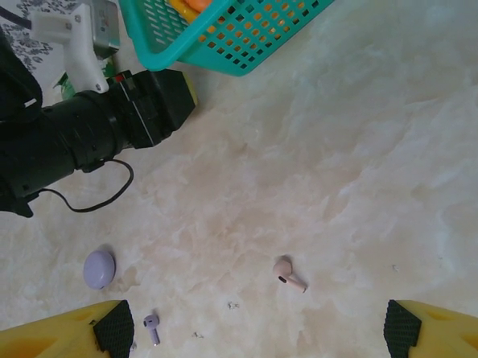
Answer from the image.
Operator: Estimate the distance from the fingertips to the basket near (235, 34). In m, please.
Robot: 0.237m away.
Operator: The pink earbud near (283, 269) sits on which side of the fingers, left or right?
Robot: Right, judging by the image.
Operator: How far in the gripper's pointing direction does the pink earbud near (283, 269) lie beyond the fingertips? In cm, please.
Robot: Looks like 14.5cm.
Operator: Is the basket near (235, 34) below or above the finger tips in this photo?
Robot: In the photo, the basket near (235, 34) is above the finger tips.
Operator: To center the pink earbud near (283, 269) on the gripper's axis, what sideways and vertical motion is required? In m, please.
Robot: The alignment correction needed for the pink earbud near (283, 269) in the gripper's frame is 0.022m to the right and 0.099m down.
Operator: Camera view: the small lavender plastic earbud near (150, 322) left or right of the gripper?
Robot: Pretty sure it's left.
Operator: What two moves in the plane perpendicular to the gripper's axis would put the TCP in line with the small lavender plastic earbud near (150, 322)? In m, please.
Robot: It's 0.115m to the left and 0.198m down in the gripper's frame.
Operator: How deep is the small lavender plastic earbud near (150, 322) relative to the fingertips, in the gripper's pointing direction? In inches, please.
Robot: Approx. 7.1in.
